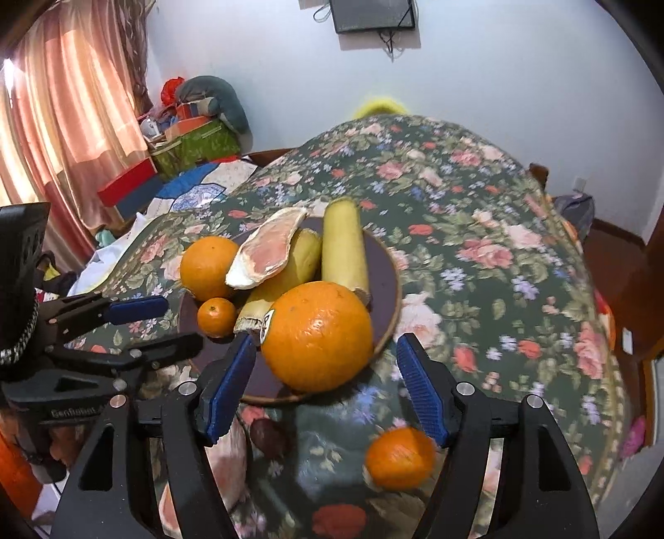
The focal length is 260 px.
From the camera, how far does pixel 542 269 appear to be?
0.194 meters

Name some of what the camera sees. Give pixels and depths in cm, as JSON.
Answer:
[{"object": "plate", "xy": [390, 290], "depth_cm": 18.9}, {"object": "mandarin", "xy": [401, 458], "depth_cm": 9.9}, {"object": "dark fruit", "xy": [270, 438], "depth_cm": 12.9}]

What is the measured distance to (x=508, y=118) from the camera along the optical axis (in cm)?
87.6

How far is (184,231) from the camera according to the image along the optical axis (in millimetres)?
310

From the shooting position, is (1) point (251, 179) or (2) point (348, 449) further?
(1) point (251, 179)

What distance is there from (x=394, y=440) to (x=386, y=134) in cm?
52.0

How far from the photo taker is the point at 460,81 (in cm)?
86.0

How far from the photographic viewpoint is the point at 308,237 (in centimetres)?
22.0

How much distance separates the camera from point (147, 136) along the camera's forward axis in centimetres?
128.0

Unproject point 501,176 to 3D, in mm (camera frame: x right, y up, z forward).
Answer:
(314, 174, 351)

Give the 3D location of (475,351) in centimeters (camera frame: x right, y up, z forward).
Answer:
(11.0, -5.6, 15.8)

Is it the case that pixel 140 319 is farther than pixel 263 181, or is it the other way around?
pixel 263 181

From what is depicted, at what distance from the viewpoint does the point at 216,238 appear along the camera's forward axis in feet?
0.710

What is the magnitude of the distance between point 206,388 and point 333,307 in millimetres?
78

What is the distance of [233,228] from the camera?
1.013 ft

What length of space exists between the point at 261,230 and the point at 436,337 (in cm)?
16.7

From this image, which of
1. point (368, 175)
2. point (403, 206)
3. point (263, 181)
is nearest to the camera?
point (403, 206)

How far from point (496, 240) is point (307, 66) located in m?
1.416
